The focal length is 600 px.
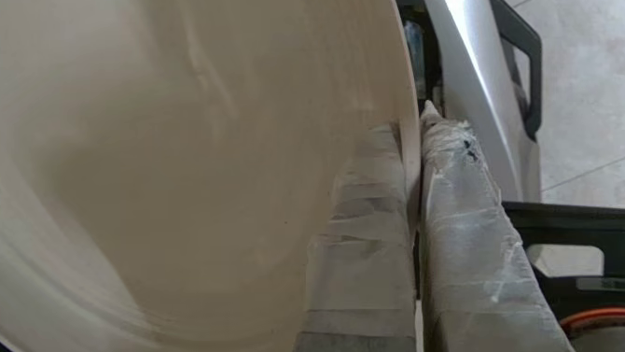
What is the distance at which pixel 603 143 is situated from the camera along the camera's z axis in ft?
3.596

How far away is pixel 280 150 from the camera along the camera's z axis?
0.155 m

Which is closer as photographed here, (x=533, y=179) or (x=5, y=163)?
(x=5, y=163)

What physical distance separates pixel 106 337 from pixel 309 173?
0.088 metres

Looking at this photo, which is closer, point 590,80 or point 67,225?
point 67,225

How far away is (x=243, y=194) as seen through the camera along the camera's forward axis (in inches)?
6.54

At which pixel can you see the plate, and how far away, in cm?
(70, 110), 17.7 cm

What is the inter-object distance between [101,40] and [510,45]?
802 mm

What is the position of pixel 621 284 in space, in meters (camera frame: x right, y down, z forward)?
(0.142, 0.050, 0.263)

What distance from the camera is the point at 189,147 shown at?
170 millimetres

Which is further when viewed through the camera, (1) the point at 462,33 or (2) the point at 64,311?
(1) the point at 462,33

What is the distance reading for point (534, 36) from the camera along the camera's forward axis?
850 millimetres

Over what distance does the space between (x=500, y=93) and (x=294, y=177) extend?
77.9 centimetres

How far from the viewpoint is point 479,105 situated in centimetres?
87.3

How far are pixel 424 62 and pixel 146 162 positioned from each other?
76.2cm

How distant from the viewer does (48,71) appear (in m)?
0.175

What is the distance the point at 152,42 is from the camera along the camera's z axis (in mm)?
163

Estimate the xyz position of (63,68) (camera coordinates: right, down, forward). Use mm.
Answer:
(-69, -30, 174)
